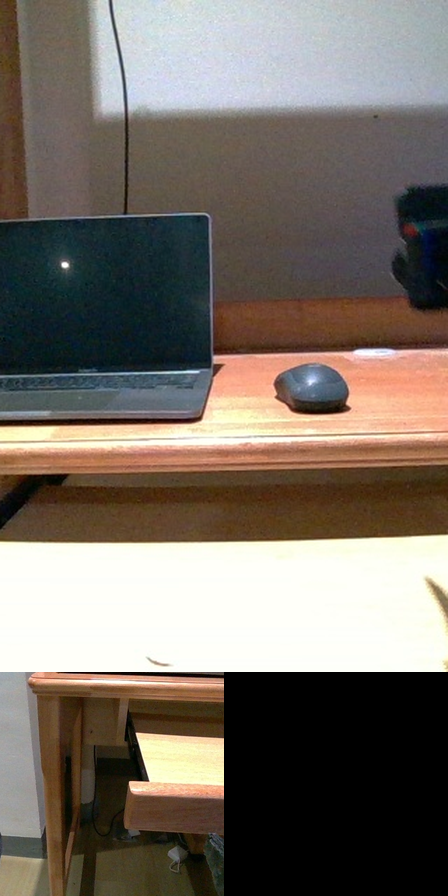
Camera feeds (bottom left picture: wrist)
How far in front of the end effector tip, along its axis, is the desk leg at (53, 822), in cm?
Approximately 35.4cm
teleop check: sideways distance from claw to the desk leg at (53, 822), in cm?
Left: 6.4cm
